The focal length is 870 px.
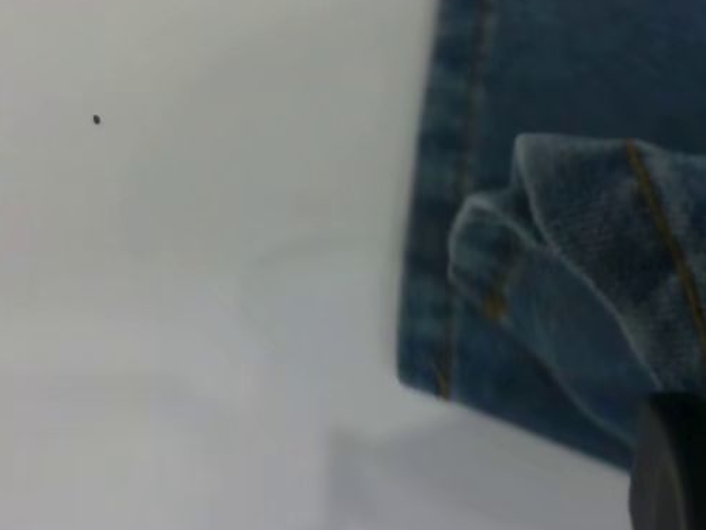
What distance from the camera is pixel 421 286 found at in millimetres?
236

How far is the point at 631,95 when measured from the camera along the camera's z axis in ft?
0.74

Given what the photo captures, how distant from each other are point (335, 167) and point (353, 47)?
0.04 meters

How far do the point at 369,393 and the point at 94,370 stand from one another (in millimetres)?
85

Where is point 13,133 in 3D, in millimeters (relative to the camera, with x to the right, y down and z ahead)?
(-108, -42, 284)

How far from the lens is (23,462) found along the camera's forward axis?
0.27 metres

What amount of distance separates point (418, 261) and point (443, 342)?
0.02m

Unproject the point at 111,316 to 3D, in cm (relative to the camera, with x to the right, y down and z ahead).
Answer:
(-7.2, 1.5, 26.4)

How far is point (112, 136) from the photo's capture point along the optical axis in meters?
0.27

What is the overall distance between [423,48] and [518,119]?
36mm

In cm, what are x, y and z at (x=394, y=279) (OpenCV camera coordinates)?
(1.2, 0.4, 23.9)

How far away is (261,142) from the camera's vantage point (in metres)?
0.26

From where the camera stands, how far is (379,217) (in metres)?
0.24

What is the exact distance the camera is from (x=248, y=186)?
0.842 ft

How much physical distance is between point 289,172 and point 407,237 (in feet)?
0.14

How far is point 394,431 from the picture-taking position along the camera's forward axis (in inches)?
9.19

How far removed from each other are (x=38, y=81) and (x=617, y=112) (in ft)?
0.59

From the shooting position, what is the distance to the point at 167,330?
0.26 metres
